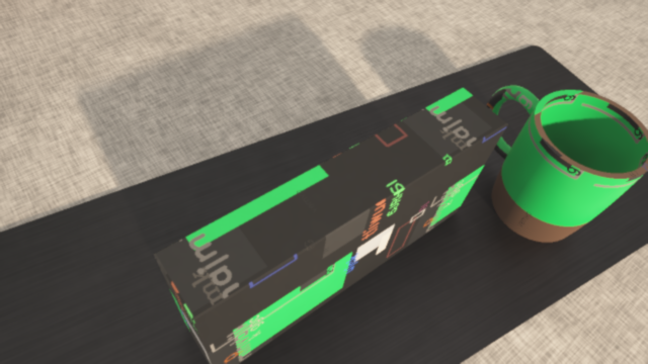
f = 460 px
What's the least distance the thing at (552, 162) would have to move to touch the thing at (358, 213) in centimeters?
3 cm.
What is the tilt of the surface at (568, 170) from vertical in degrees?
1°.
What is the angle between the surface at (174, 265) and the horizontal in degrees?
0°.
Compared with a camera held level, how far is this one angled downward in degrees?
54°.
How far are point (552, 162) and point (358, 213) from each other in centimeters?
14 cm.
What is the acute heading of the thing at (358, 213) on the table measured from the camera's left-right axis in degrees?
37°.
